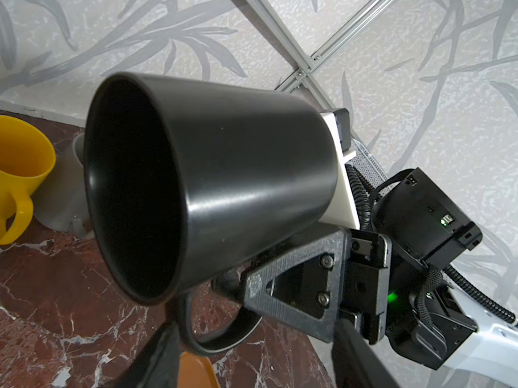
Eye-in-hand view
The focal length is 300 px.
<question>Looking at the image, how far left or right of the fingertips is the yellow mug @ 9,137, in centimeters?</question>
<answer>28.5 centimeters left</answer>
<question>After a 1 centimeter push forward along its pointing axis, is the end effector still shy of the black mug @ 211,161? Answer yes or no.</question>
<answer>yes</answer>
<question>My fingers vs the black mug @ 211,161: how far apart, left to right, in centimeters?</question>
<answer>1.3 centimeters left</answer>
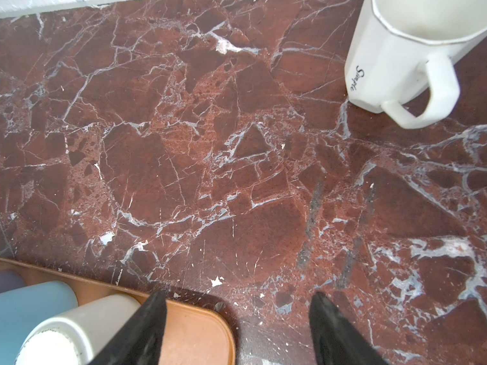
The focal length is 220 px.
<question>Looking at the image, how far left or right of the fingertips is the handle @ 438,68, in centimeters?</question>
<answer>13.7 centimeters right</answer>
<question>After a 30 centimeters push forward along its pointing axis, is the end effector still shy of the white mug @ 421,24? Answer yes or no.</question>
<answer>no</answer>
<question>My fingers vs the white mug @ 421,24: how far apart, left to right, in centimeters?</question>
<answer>17.4 centimeters right</answer>
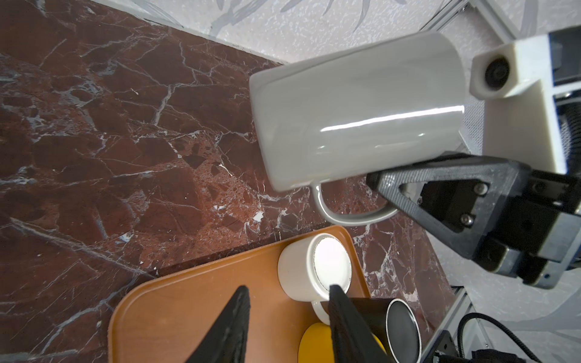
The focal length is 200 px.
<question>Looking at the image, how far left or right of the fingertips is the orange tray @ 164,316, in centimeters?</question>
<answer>13.8 centimeters left</answer>
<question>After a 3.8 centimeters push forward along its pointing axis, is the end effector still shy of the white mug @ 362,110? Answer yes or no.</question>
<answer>yes</answer>
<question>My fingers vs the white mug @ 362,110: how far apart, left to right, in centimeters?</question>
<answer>4.0 centimeters right</answer>
